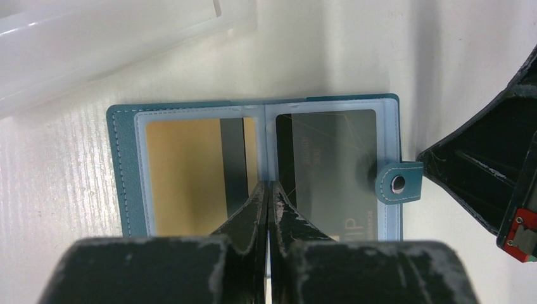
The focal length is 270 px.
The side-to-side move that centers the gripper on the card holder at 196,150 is 37 mm left.
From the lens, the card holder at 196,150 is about 141 mm away.
